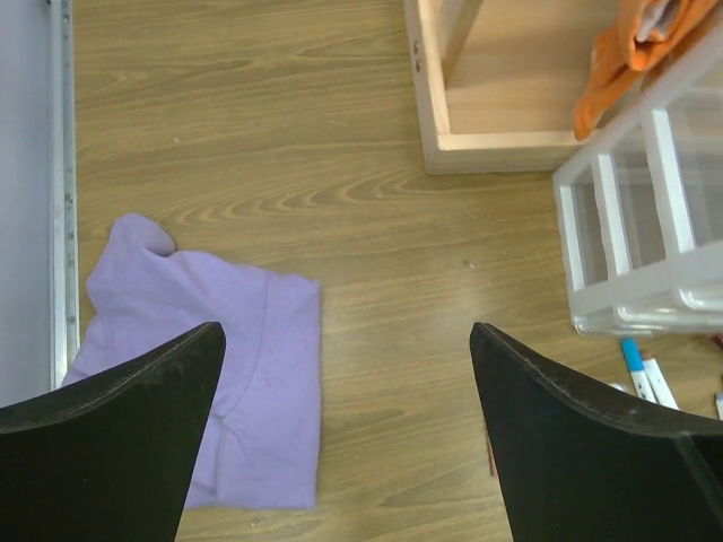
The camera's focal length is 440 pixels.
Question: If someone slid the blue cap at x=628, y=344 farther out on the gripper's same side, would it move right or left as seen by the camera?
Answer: right

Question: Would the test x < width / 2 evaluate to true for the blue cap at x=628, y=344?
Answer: no

